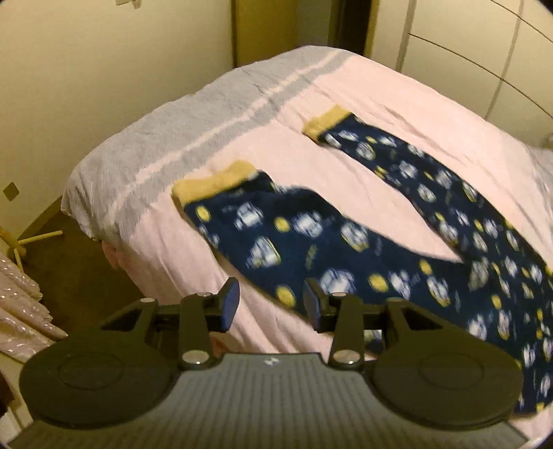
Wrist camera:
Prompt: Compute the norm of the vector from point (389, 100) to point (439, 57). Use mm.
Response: ~1051 mm

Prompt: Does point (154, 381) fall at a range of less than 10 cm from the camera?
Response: Yes

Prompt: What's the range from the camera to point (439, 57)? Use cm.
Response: Roughly 117.3 cm from the viewpoint.

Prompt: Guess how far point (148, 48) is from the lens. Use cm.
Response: The camera is 117.1 cm from point (148, 48).

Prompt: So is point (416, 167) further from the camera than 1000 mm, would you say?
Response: No

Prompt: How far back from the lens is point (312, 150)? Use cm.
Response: About 61.6 cm from the camera.

